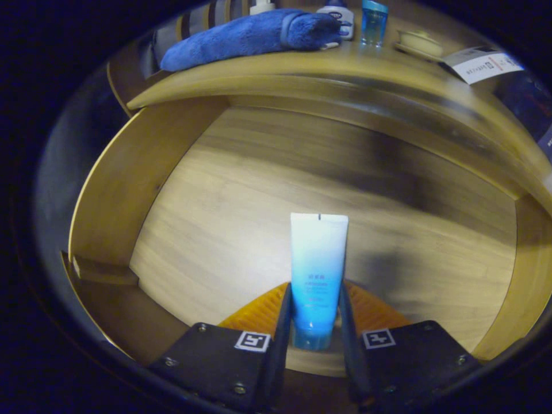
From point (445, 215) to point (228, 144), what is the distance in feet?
0.843

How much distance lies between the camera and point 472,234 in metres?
0.116

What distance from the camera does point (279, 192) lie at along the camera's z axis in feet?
0.574

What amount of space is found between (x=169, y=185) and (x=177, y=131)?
0.246 feet

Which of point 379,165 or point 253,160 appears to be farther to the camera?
point 253,160

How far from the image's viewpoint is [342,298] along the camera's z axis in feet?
0.349

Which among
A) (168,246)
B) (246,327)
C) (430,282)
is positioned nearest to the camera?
(246,327)

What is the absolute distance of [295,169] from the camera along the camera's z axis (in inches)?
7.09

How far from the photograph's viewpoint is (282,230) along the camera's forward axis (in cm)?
16.3

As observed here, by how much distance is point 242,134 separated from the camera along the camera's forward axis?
21.1 cm

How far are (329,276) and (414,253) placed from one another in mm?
90

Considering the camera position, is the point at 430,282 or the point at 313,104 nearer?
the point at 430,282

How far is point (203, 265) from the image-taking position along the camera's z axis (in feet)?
0.556

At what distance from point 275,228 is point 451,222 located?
0.180 m

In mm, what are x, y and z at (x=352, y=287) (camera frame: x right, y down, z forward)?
(53, 68, 117)

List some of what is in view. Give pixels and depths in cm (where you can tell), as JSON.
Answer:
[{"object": "blue tube", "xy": [318, 270], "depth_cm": 11.6}, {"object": "open drawer", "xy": [117, 190]}]

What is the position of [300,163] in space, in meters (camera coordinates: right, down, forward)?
(0.023, -0.050, 0.182)

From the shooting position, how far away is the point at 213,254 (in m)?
0.170
